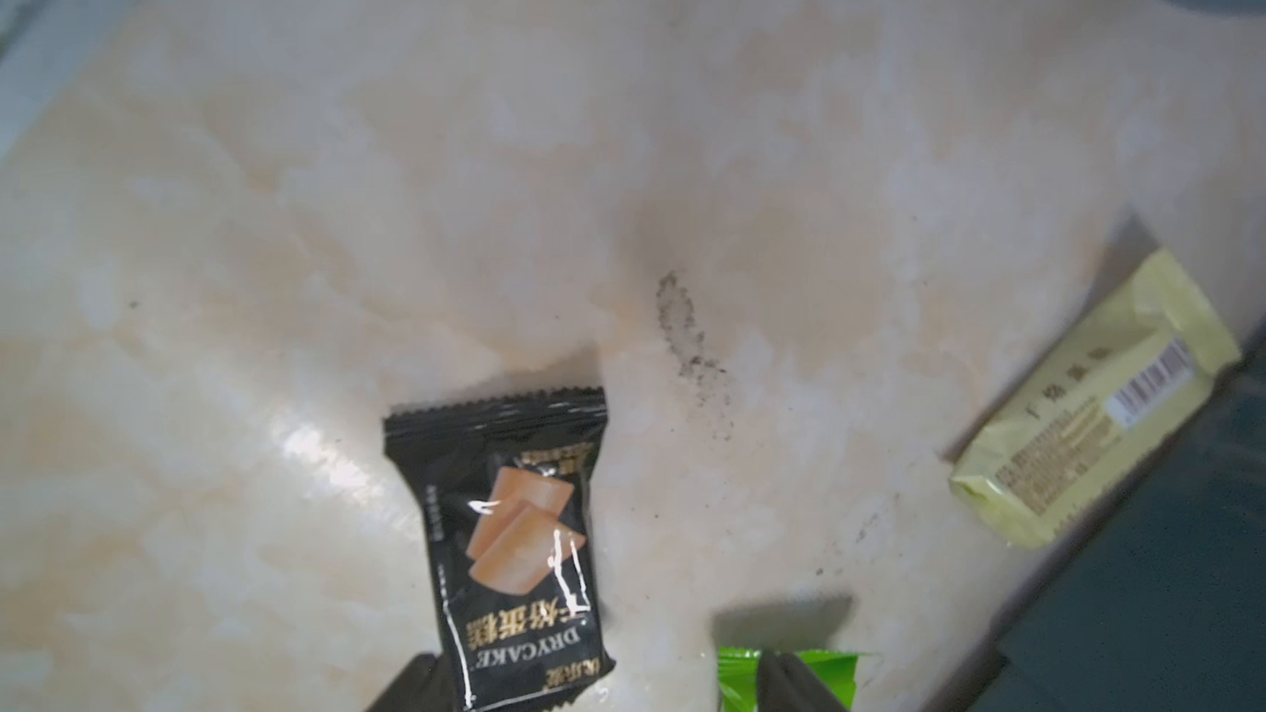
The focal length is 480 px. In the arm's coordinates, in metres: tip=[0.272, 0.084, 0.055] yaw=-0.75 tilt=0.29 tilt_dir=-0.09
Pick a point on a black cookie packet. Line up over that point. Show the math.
Black cookie packet: at (518, 557)
Going straight down, the gripper lands at: (556, 552)
Offset right in the picture ≈ -0.010 m
Offset up in the picture ≈ 0.000 m
Picture right, in the arm's axes = (cos(yaw), sin(yaw)) = (cos(-0.75), sin(-0.75)) = (0.732, -0.682)
Picture up, in the arm's axes = (-sin(yaw), cos(yaw)) = (0.682, 0.732)
Move = offset right × picture right + offset up × picture up = -0.010 × (0.732, -0.682) + 0.000 × (0.682, 0.732) = (-0.007, 0.007) m
Target = tip + move = (0.272, 0.084) + (-0.007, 0.007) = (0.265, 0.091) m
Distance to move = √((-0.007)² + 0.007²) = 0.010 m
Already lined up (within 0.02 m)? 0.010 < 0.02, so yes
